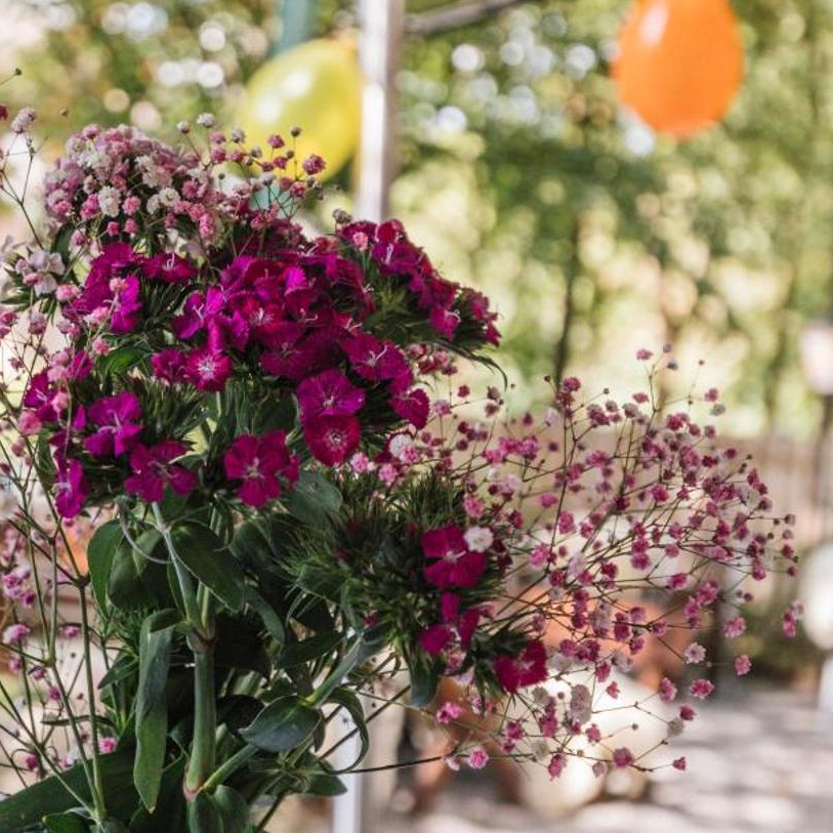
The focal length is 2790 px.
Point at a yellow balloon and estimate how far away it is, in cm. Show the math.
Position in the image: (308, 101)
Edges: (237, 122), (362, 85)
Size in pixels = sqrt((362 - 237)**2 + (122 - 85)**2) = 130 px
Actual size ~ 18.1 cm
Depth = focal length * actual size / size in pixels = 2790 * 18.1 / 130 = 388.5 cm
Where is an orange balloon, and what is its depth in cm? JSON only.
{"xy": [679, 52], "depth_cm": 355.5}
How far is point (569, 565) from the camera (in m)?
1.31
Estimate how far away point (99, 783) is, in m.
1.33
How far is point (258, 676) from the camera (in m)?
1.33
